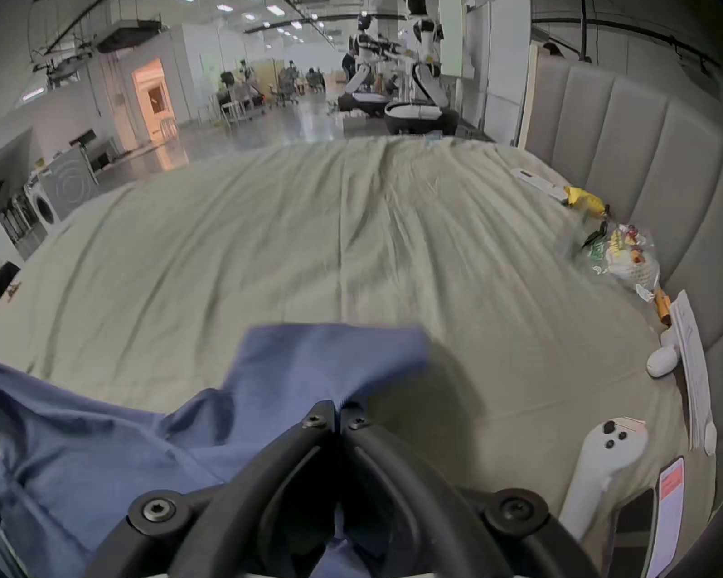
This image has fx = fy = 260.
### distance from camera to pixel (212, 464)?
It's 13.4 cm away.

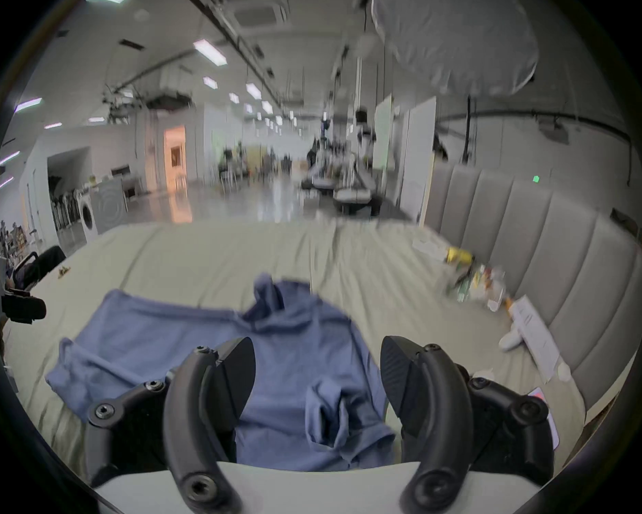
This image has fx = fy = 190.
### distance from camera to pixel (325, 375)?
It's 25.6 cm away.

